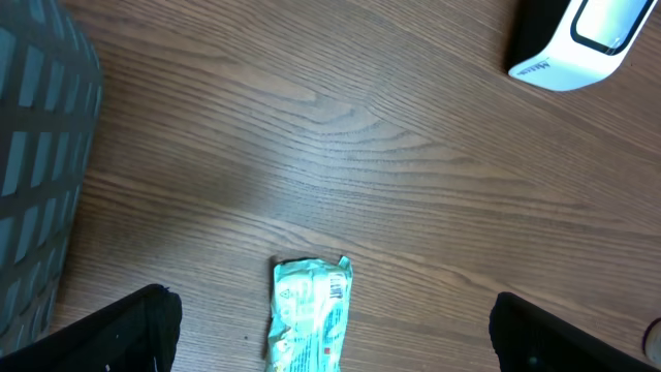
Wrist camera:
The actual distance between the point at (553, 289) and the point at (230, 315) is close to 15.3 inches.
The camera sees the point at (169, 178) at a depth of 11.1 inches.
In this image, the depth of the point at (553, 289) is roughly 16.6 inches.
